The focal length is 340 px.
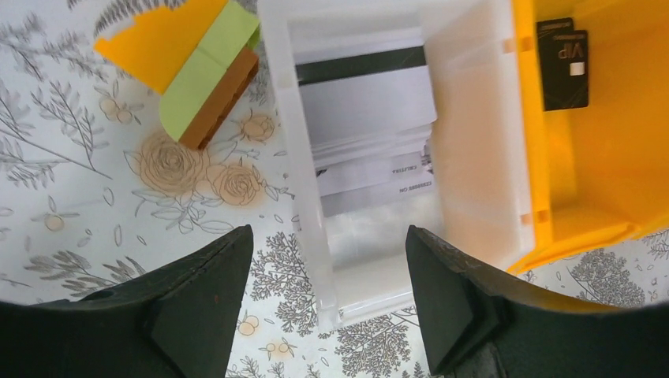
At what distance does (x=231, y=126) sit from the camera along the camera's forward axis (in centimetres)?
21.6

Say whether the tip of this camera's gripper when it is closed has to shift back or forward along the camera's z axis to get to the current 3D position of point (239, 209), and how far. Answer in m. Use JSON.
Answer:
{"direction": "forward", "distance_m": 0.073}

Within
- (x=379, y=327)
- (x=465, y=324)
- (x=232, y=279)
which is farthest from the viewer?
(x=379, y=327)

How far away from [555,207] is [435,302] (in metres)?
0.22

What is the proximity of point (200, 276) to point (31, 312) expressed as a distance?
0.05m

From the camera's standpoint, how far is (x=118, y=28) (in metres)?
0.20

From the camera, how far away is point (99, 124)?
0.20m

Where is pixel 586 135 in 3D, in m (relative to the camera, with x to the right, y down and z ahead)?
(0.193, -0.044, 0.258)

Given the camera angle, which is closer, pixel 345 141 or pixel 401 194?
pixel 345 141

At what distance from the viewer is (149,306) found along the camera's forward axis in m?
0.07

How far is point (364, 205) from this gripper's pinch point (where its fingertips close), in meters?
0.09

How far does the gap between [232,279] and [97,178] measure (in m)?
0.14

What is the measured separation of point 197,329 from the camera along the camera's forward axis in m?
0.09

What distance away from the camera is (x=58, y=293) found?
0.20m

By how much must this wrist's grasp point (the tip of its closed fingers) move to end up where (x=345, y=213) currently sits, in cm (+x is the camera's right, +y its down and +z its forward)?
(0.9, -0.4, 8.9)

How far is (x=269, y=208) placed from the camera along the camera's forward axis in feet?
0.74

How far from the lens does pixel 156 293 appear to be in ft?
0.24

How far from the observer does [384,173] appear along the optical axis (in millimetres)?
240

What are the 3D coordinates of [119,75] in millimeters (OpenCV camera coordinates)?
(-128, -69, 199)

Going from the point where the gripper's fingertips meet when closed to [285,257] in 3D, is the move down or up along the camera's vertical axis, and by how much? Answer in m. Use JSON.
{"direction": "down", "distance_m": 0.026}

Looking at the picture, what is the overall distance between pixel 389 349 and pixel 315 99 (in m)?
0.19

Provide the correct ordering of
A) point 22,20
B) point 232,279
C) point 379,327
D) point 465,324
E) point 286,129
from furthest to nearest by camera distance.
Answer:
point 379,327 > point 22,20 > point 286,129 > point 232,279 > point 465,324

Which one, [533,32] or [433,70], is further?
[433,70]

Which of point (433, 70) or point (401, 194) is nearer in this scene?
point (433, 70)

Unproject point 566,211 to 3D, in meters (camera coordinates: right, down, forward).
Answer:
(0.186, 0.015, 0.272)

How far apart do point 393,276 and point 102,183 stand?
0.632 ft

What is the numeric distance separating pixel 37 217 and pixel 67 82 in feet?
0.27
